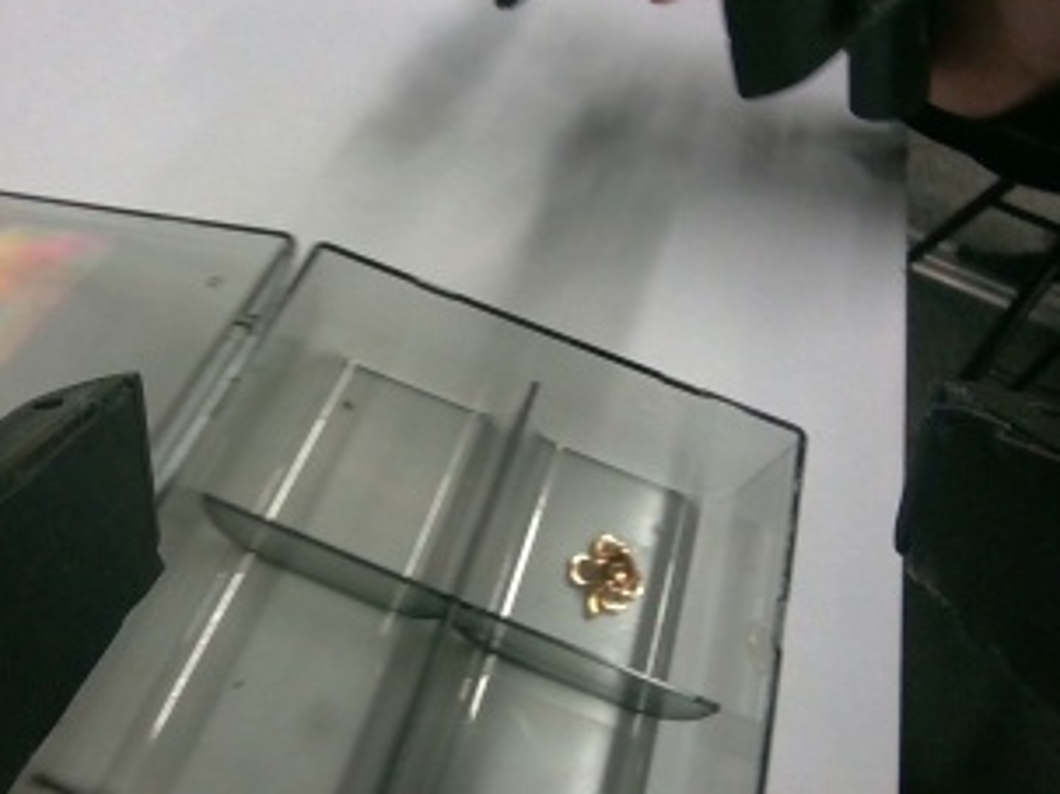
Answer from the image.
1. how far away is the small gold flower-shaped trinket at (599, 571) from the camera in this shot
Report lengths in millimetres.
The distance from the camera to the small gold flower-shaped trinket at (599, 571) is 194 millimetres.
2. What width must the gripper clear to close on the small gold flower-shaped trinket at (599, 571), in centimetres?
The breadth of the small gold flower-shaped trinket at (599, 571) is about 1.5 centimetres.
